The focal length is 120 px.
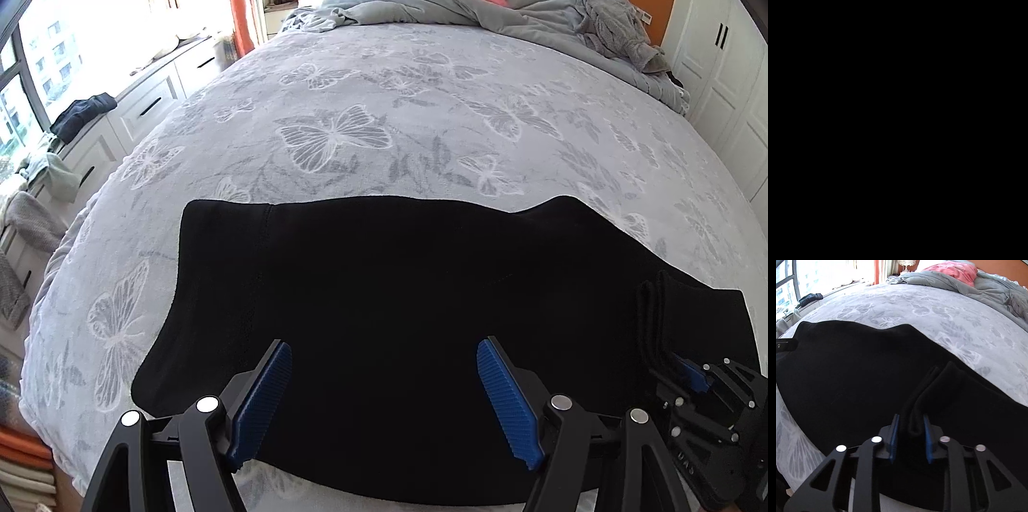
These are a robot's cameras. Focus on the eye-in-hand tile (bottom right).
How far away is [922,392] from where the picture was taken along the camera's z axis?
0.468 feet

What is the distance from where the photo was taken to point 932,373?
0.159m

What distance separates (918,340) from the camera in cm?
19.4

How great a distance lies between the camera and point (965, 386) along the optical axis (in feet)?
0.479

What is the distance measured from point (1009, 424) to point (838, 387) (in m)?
0.257

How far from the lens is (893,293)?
1.454ft

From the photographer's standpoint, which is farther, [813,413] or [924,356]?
[924,356]

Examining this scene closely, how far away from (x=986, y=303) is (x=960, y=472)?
112.6cm

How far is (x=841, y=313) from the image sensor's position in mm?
313

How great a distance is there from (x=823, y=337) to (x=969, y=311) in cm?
56.0

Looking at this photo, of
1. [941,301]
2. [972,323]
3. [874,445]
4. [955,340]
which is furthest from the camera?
[941,301]

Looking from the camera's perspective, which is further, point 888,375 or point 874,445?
point 888,375

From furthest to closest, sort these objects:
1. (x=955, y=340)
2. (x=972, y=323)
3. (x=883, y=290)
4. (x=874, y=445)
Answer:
(x=883, y=290) → (x=972, y=323) → (x=955, y=340) → (x=874, y=445)

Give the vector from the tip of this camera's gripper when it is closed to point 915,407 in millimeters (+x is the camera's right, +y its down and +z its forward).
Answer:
(4, -13, 1)

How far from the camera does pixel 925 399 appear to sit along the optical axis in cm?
13.3

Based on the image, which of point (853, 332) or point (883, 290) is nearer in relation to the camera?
point (853, 332)

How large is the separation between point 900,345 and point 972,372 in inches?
5.04

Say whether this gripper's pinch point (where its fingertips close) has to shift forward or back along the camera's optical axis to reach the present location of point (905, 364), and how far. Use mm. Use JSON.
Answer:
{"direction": "forward", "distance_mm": 44}

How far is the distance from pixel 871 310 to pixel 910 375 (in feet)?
0.952

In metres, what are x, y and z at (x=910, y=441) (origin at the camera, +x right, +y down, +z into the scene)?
(0.008, 0.057, 0.114)

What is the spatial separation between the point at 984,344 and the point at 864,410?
1.043 feet

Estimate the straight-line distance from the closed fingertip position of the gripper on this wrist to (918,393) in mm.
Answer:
33

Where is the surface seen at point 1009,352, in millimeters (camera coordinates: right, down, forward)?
(328, -104, 243)

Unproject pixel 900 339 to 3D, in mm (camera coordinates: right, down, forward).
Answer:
(-3, -78, 192)

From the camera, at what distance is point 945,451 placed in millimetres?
66

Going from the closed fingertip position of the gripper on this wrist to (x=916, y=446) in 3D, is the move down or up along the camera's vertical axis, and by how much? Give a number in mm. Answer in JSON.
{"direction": "down", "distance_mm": 26}

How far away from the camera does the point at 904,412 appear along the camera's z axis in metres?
0.133
